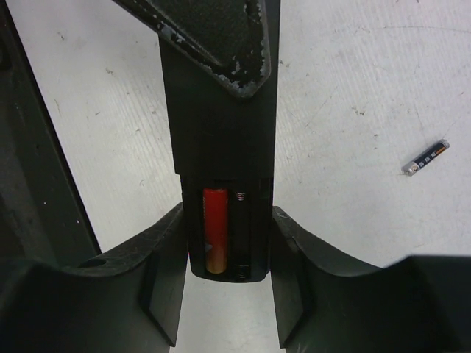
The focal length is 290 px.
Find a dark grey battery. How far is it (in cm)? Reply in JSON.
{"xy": [413, 167], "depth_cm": 25.1}
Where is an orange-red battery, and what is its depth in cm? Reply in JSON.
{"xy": [215, 198], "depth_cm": 11.9}
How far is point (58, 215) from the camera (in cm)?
26.6
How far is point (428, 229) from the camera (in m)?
0.263
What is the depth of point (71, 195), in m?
0.265
